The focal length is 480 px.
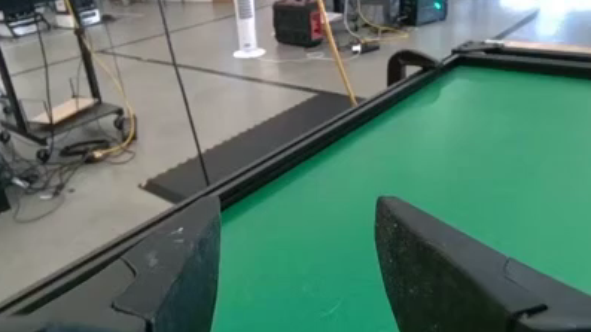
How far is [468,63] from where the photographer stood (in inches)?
29.52

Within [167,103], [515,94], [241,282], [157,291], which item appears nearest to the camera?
[157,291]

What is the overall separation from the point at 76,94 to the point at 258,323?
322.4 centimetres

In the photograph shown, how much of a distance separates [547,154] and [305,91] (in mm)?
2837

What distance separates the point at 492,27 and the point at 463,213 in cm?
405.2

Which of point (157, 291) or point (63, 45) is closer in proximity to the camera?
point (157, 291)

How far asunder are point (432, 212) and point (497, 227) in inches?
1.98

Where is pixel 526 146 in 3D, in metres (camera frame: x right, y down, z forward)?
(0.231, -0.020, 0.502)

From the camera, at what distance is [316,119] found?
2.802 m

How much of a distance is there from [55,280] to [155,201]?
188.0cm

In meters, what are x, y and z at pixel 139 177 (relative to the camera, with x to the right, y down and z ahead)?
(-0.790, 0.059, 2.381)

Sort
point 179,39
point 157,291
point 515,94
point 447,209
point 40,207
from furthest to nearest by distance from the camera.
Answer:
point 179,39 → point 40,207 → point 515,94 → point 447,209 → point 157,291

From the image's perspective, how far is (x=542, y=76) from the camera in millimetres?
683

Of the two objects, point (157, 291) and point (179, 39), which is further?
point (179, 39)

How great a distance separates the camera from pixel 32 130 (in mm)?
2667

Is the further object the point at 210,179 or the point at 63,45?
the point at 63,45

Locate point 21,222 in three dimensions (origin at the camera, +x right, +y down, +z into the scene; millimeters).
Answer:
(-1229, 254, 2076)

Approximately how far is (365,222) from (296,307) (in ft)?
0.361

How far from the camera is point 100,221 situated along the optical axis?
6.713 feet

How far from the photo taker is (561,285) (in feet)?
0.229

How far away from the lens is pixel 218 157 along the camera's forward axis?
2484mm

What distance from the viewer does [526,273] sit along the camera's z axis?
2.86 inches

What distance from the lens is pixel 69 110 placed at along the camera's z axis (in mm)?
2821
